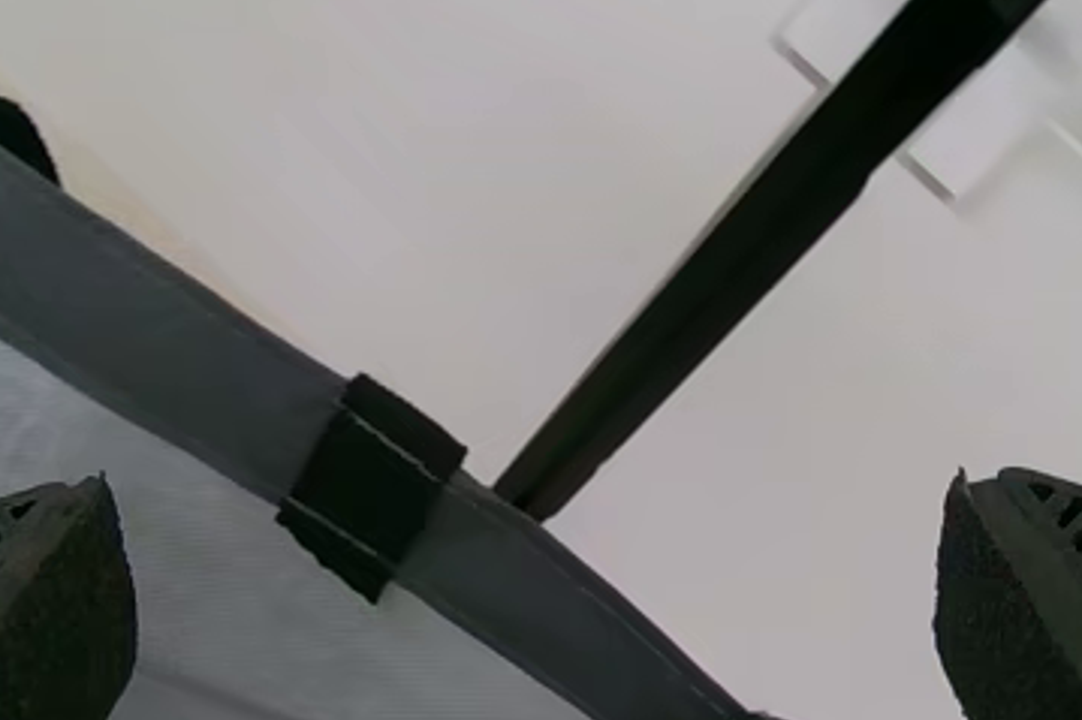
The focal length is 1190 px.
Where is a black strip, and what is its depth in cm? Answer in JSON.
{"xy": [366, 492], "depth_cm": 22.6}
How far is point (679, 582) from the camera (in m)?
0.70
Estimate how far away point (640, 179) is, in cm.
56.4
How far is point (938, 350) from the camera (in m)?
0.54
